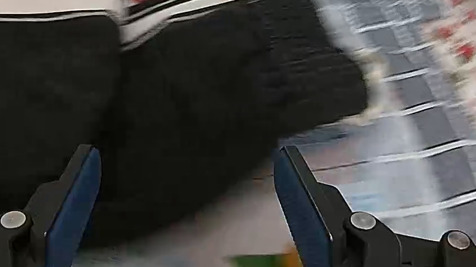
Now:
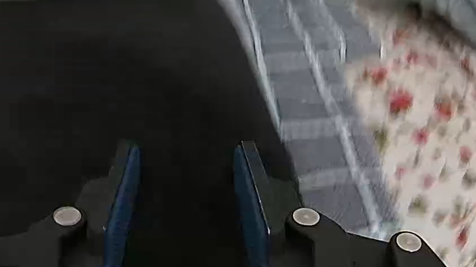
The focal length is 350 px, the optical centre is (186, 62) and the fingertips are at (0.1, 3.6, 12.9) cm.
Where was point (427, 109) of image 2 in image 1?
out of view
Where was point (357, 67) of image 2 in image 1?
[428, 26]
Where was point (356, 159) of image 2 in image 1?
[441, 95]
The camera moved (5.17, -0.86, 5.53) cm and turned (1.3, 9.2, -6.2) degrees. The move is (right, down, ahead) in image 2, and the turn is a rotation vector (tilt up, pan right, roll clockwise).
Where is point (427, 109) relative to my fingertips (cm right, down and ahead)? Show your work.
Match in image 1: out of view, so can't triangulate
Estimated depth ≈ 22.3 cm
Right of the camera ≈ 18.7 cm
Down from the camera ≈ 3.6 cm
Offset = (right, down, depth) - fingertips = (18.7, 3.6, 22.3) - (0.1, 3.6, 12.9) = (18.6, 0.0, 9.4) cm
Would the fingertips close on that exact spot? no
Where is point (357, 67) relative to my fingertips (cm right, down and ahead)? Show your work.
Match in image 1: (428, 26)
Lens distortion: too large to triangulate
Estimated depth ≈ 26.1 cm
Right of the camera ≈ 14.0 cm
Down from the camera ≈ 0.4 cm
Offset = (right, down, depth) - fingertips = (14.0, 0.4, 26.1) - (0.1, 3.6, 12.9) = (13.9, -3.2, 13.2) cm
Would the fingertips close on that exact spot? no
